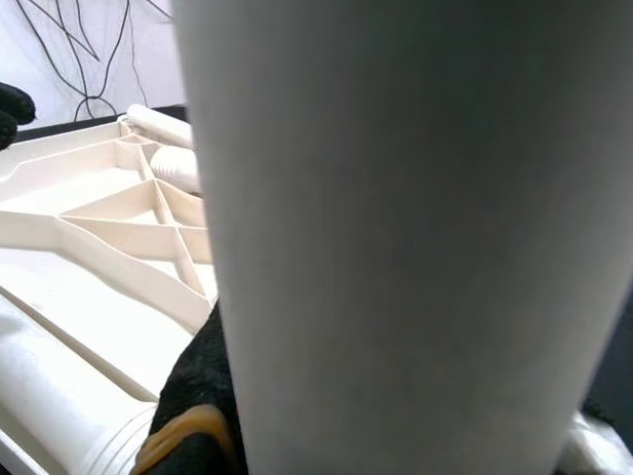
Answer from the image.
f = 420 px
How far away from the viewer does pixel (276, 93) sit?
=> It's 4.7 cm away.
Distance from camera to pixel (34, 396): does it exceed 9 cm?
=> Yes
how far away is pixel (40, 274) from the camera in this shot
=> Depth: 29.7 cm.
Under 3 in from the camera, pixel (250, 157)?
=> Yes
